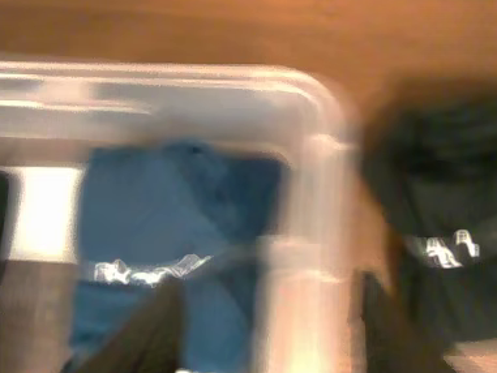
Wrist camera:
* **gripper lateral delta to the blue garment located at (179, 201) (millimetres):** left by 41
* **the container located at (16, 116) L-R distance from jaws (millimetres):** left by 188
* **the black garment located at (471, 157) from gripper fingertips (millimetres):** 231
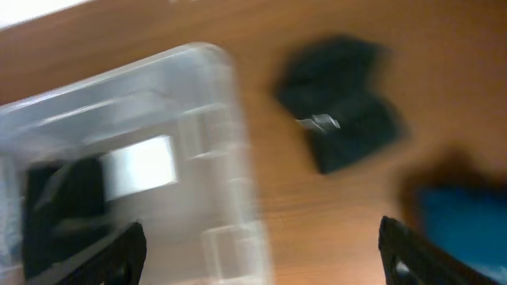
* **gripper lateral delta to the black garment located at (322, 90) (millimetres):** right by 95
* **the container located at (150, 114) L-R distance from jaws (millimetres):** left by 142
